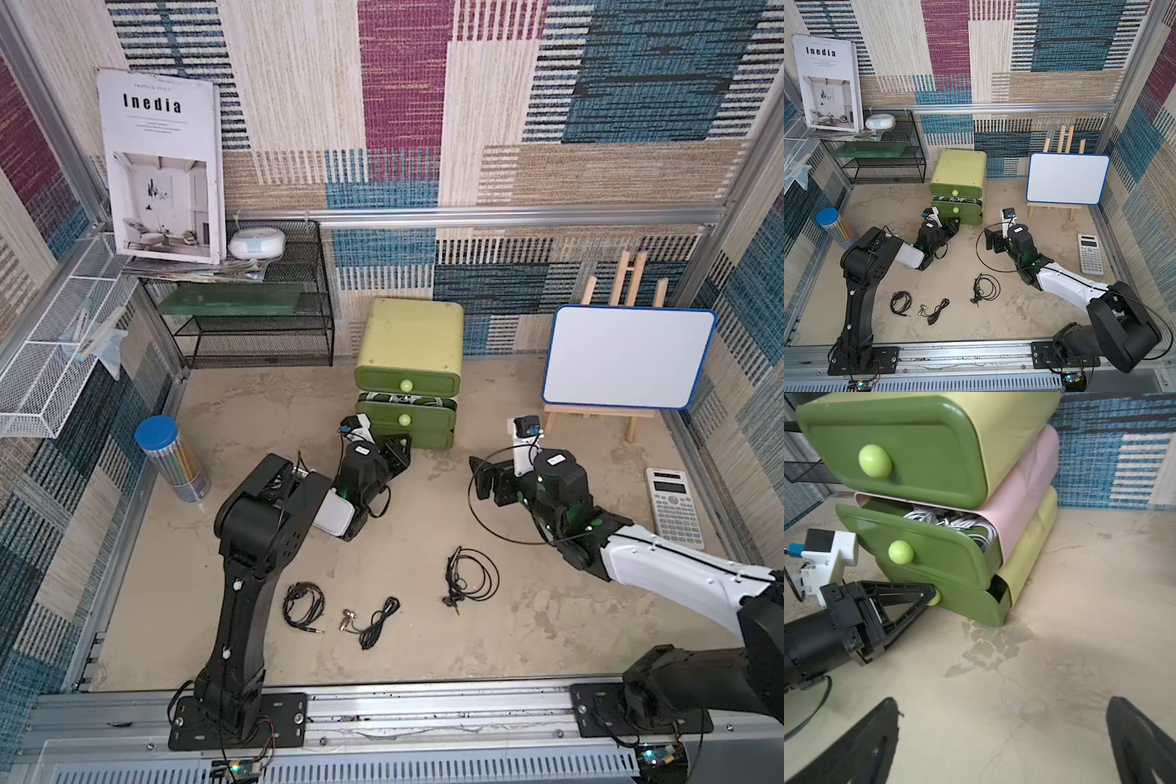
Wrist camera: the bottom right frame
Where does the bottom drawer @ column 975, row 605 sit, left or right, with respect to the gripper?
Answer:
Left
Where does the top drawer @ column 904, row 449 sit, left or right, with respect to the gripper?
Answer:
Left
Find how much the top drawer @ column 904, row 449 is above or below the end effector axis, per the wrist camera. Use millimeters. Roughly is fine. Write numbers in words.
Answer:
One hundred one millimetres up
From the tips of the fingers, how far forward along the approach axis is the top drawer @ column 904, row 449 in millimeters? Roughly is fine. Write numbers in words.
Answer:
One hundred forty-three millimetres
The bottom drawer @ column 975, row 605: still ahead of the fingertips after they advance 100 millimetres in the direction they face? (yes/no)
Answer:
Yes
